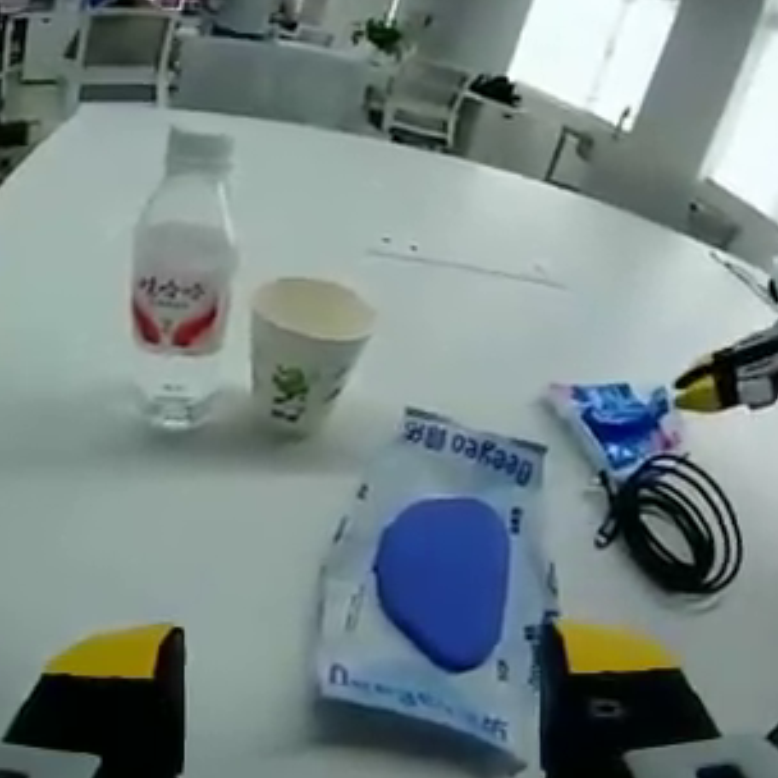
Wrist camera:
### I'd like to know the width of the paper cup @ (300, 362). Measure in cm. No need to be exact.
Best guess: 6 cm.

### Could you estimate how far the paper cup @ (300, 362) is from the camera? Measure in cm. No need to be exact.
About 30 cm.

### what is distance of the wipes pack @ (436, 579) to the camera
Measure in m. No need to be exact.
Approximately 0.27 m.

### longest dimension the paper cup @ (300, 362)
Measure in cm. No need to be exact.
Estimated 9 cm.

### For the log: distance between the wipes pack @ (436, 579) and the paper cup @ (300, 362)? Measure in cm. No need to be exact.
They're about 14 cm apart.

